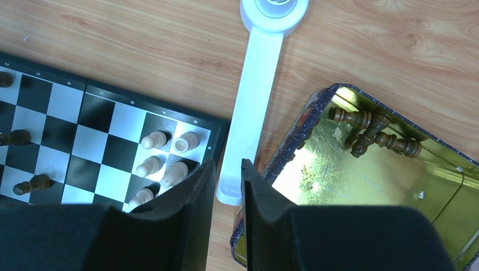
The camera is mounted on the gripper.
The distance separating the dark pawn located at (40, 182) from the fingertips is 8.1 inches.
The distance separating the board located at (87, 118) from the fingertips is 6.6 inches.
